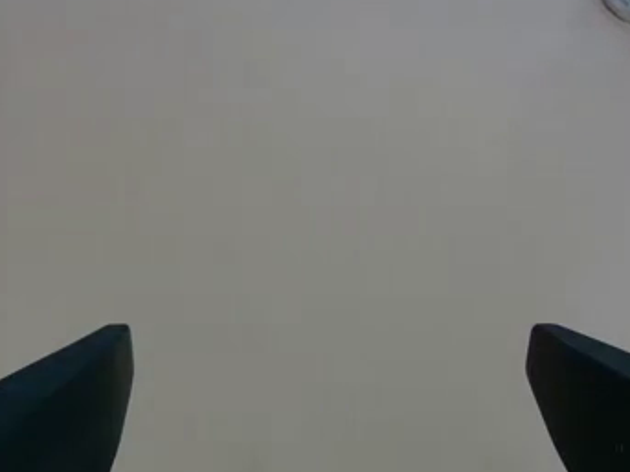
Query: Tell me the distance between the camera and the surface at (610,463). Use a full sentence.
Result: From the lens, the surface at (610,463) is about 87 millimetres away.
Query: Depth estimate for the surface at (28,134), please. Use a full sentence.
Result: Looking through the camera, the surface at (28,134) is about 249 millimetres away.
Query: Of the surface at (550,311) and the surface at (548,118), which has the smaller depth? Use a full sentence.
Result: Of the surface at (550,311) and the surface at (548,118), nearest the camera position is the surface at (550,311).
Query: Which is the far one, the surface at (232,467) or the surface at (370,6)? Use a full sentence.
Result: Out of the surface at (232,467) and the surface at (370,6), the one further from the camera is the surface at (370,6).
